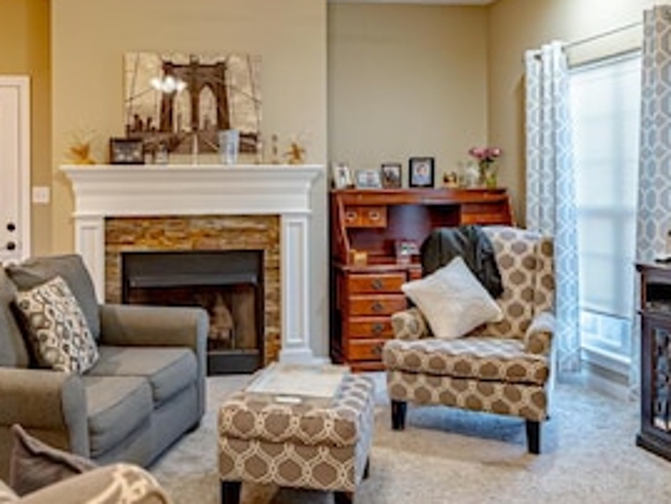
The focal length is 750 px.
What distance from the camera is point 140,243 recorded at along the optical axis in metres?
5.08

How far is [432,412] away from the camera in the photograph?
451cm

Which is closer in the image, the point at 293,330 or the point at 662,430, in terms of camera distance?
the point at 662,430

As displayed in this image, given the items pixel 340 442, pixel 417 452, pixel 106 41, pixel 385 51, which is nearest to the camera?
pixel 340 442

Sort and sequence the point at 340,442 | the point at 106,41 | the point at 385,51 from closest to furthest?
the point at 340,442 < the point at 106,41 < the point at 385,51

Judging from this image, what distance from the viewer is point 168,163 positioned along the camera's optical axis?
16.7 feet

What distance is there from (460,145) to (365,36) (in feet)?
3.87

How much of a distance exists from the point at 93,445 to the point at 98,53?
3048mm

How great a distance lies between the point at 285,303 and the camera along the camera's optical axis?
540 centimetres

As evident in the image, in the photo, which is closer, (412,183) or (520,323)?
(520,323)

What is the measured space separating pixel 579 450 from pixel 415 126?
2954 millimetres

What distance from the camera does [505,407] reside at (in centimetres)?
393

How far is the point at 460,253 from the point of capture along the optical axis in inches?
182

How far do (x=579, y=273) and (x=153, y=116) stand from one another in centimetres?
306

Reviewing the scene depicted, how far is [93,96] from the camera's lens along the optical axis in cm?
494

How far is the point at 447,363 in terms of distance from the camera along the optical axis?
3.99m

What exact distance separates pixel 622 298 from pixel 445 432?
162cm

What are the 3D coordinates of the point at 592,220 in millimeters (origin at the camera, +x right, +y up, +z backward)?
(1625, 230, -5292)

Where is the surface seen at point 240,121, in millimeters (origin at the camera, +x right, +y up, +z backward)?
(-690, 936, -5242)

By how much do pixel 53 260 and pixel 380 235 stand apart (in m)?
2.82

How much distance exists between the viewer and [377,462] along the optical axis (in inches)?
146

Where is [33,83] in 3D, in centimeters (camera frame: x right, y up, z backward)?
(-227, 126, -526)

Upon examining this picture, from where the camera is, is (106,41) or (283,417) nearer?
(283,417)
